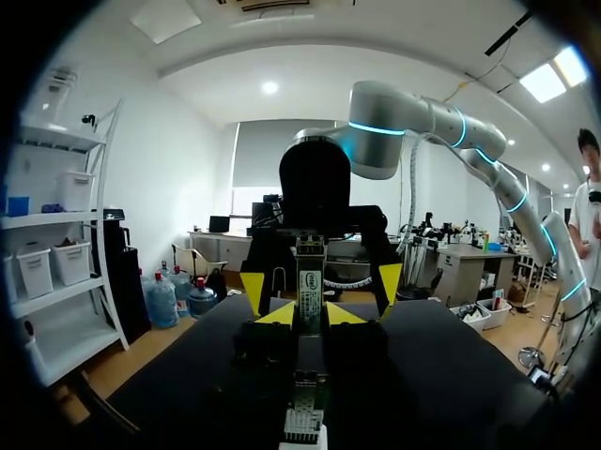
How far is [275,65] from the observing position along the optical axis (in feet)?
4.854

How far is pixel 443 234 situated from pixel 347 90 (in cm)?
198.7

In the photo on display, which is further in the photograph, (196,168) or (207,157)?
(207,157)

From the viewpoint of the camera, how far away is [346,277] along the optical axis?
2826 millimetres

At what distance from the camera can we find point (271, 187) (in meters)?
2.950

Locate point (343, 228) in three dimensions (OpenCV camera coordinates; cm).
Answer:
(3.3, -0.1, 19.7)

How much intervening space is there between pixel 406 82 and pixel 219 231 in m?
2.985

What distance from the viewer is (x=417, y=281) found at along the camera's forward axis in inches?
82.99

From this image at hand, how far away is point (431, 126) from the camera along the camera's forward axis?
0.261 meters

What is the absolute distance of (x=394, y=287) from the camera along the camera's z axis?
131mm

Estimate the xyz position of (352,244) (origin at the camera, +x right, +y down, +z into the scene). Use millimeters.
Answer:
(605, 213, 2757)

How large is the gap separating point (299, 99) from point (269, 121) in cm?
83.7

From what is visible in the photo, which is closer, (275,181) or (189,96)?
(189,96)

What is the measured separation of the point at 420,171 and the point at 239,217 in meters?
2.965

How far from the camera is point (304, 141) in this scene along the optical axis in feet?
0.542

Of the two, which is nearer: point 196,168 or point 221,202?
point 196,168

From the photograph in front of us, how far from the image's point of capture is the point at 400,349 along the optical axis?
0.319 metres
